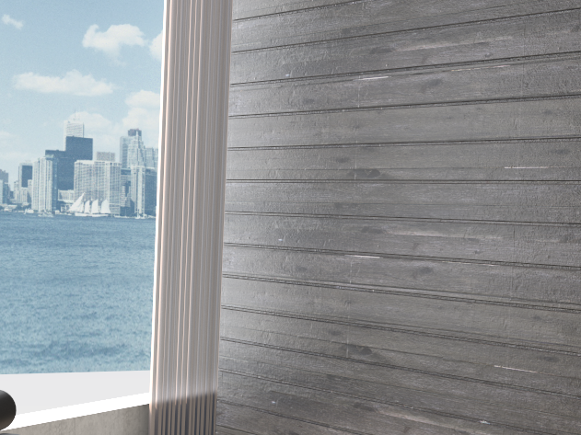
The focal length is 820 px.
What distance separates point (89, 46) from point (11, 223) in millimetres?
7191

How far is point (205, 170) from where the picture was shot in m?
3.86

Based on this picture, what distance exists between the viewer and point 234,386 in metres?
3.23

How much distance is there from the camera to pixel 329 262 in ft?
9.63

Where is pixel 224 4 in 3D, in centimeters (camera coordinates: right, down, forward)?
(-31, -99, 390)

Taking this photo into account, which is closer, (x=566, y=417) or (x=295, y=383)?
(x=566, y=417)

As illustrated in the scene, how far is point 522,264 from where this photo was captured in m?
2.45

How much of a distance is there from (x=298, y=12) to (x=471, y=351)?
1412 mm

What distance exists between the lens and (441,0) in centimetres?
267

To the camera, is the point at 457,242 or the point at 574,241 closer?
the point at 574,241

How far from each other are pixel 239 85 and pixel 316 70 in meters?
0.39

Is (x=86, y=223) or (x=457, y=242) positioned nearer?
(x=457, y=242)

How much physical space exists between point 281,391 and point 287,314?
291 mm

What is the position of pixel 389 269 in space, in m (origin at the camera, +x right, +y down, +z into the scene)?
(0.34, 0.18, 2.76)

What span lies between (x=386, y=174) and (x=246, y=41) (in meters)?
0.86

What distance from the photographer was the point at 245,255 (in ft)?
10.5

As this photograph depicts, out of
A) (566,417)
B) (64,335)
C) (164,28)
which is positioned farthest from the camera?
(64,335)

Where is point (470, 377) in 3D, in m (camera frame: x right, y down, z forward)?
(0.57, 0.51, 2.54)

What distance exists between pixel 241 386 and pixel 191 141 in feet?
3.92

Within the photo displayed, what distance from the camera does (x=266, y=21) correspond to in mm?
3178

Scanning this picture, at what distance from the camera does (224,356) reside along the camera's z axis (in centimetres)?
327

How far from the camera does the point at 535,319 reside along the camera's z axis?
94.7 inches

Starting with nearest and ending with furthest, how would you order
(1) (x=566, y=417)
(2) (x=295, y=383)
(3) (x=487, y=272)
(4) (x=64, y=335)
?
(1) (x=566, y=417) < (3) (x=487, y=272) < (2) (x=295, y=383) < (4) (x=64, y=335)
